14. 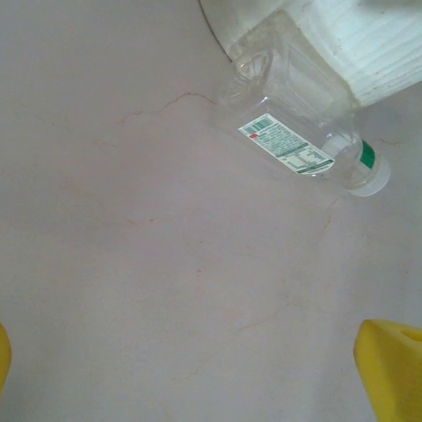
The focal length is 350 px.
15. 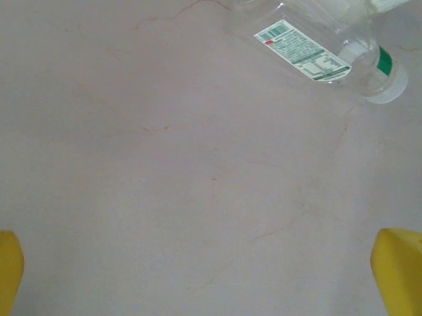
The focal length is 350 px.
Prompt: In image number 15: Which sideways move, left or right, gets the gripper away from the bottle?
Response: Left.

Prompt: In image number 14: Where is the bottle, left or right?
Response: Right.

